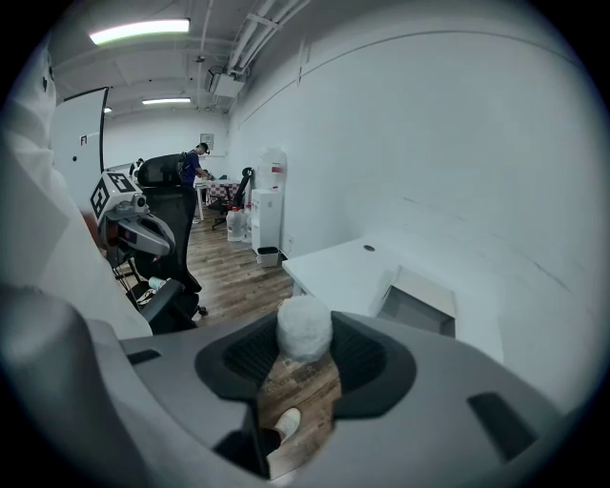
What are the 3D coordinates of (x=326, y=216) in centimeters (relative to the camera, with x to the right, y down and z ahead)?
(15.7, -20.4, 112.1)

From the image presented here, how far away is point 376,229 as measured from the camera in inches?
32.06

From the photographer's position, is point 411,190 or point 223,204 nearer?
point 411,190

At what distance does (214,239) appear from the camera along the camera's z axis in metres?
1.996

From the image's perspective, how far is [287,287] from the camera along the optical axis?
1415 mm

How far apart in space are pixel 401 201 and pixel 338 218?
45.2 centimetres

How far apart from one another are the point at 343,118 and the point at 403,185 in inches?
25.15

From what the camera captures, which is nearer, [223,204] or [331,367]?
[331,367]

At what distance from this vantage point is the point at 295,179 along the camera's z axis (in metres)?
1.340

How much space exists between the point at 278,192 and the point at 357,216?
977mm

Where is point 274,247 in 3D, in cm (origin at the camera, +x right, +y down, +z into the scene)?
(-38.6, 5.9, 172.7)

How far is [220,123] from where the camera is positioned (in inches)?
127.78

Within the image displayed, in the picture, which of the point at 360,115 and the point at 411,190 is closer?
the point at 411,190

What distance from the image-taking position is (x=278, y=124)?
4.640 ft

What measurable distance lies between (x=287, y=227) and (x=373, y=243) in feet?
3.334

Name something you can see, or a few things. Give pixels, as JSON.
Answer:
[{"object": "fluffy white ball", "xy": [303, 328]}]

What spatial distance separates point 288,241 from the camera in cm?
165.2

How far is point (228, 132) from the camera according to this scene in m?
3.458
